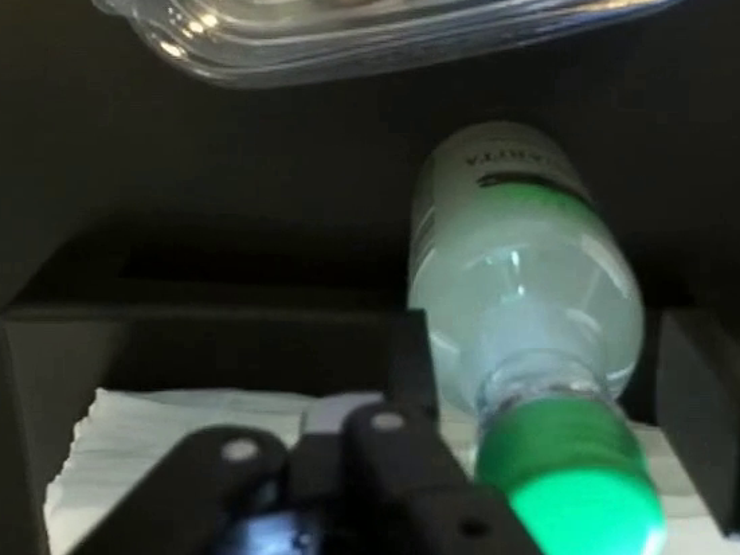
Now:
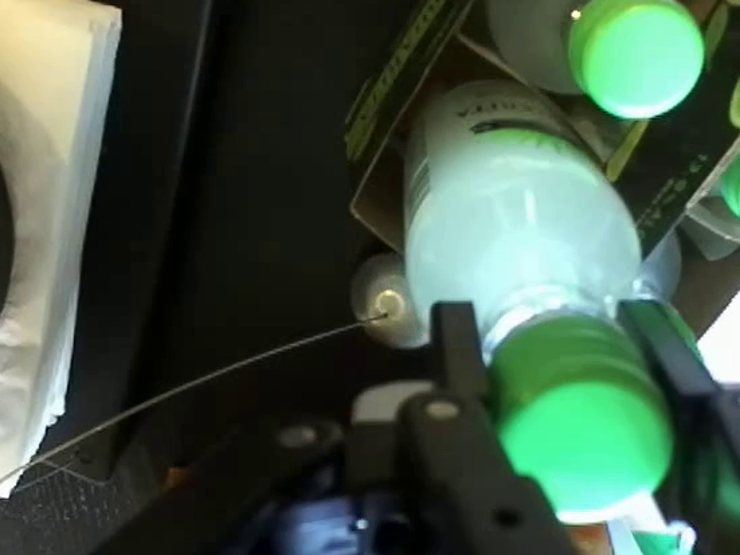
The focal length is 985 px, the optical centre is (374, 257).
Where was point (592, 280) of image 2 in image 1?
moved
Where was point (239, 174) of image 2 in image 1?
out of view
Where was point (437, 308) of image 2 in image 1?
moved
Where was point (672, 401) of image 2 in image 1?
on the gripper
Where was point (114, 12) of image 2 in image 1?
hidden
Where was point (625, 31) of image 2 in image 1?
out of view
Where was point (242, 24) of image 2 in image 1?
out of view
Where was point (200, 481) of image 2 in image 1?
on the gripper
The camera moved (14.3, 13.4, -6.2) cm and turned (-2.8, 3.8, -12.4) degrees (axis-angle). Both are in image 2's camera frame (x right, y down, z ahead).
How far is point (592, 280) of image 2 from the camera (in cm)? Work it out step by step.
Match in image 1: it moved, so can't triangulate
Depth by eye ≈ 17.9 cm
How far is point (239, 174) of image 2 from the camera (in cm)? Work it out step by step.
Match in image 1: out of view, so can't triangulate
Depth by eye ≈ 40.0 cm
